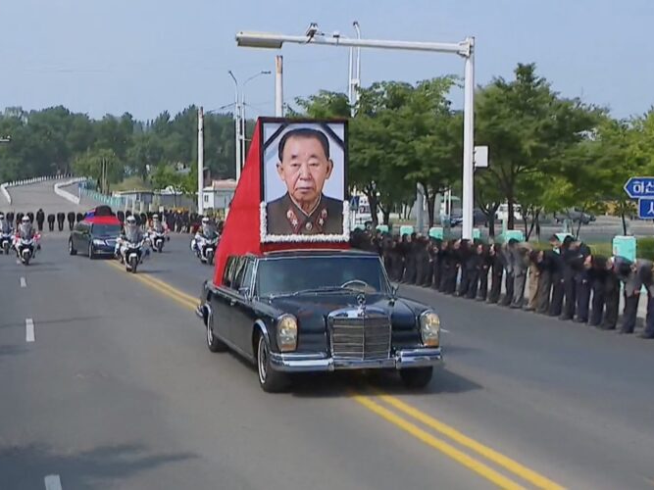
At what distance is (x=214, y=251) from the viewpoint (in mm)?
37708

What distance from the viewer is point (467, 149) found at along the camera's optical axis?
26.9 m

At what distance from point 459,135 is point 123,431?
27367mm

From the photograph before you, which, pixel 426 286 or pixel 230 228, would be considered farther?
pixel 426 286

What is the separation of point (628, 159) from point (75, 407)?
31991 millimetres

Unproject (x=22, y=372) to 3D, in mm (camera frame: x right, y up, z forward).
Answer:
(-3766, -1580, 13856)

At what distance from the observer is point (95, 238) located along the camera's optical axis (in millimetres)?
41170

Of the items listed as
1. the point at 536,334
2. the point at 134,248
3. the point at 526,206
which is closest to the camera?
the point at 536,334

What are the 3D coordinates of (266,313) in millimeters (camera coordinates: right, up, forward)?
(-647, -726, 11933)

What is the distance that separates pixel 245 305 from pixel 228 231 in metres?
6.01

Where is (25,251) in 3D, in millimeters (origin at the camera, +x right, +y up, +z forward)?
(-9906, -209, 36803)

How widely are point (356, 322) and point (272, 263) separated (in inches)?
75.3

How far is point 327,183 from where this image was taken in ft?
58.7

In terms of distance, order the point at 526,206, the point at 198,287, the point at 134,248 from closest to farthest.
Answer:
the point at 198,287, the point at 134,248, the point at 526,206

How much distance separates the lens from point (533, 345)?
16578mm

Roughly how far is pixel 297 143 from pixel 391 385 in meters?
6.01

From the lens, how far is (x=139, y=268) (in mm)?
35156

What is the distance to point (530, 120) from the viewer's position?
34717mm

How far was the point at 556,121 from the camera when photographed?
35025 mm

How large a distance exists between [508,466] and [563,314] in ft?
40.7

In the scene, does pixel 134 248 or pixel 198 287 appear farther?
pixel 134 248

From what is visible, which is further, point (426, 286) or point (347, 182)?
point (426, 286)

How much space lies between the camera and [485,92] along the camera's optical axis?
36.0 m
